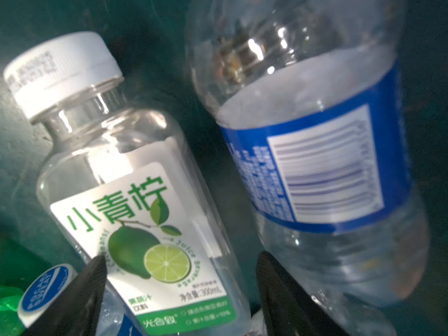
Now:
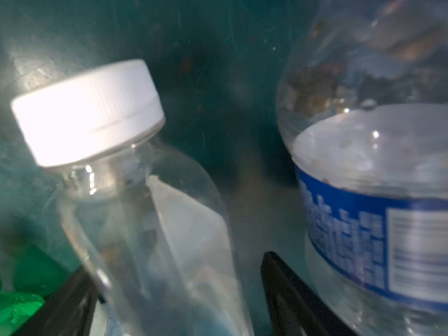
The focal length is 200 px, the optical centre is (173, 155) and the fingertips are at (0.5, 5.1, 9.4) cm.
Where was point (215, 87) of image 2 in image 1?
[150, 62]
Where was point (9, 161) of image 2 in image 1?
out of view
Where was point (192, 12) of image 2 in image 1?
out of view
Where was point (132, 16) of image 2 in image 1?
[62, 5]
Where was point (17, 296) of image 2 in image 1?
out of view
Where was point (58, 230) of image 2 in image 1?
[28, 219]
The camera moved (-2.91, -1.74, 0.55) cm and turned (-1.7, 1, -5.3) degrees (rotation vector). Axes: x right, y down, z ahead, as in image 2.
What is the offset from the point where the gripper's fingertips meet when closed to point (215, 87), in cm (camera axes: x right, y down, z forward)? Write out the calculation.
Same point in image 1: (150, 62)
Lens distortion: small
Corrected for the turn = (150, 62) rotated by (1.7, -1, 5.3) degrees = (155, 53)
Disparity in x = 155 - 215 = -60 px
Pixels from centre = 155 - 173 = -18 px
Depth = (focal length * move right - pixels from centre * move ahead) / disparity = (200 * (-2.91) - (-18) * 0.55) / (-60) = (-582 - (-9.9)) / (-60) = -572.1 / (-60) = 9.5 cm
Right of the camera ≈ 2.0 cm
Down from the camera ≈ -3.0 cm
From the fingertips = (right, down, depth) - fingertips = (2.0, -3.0, 9.5) - (0.5, 5.1, 9.4) = (1.5, -8.1, 0.1) cm
Between the fingers? no
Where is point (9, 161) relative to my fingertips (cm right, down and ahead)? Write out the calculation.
Same point in image 1: out of view, so can't triangulate
Depth by eye ≈ 10.9 cm
Right of the camera = (x - centre x) * depth / focal length = (9 - 173) * 10.9 / 200 = -8.9 cm
Down from the camera = (y - centre y) * depth / focal length = (161 - 155) * 10.9 / 200 = 0.3 cm
From the fingertips = (right, down, depth) - fingertips = (-8.9, 0.3, 10.9) - (0.5, 5.1, 9.4) = (-9.4, -4.8, 1.5) cm
Between the fingers? no
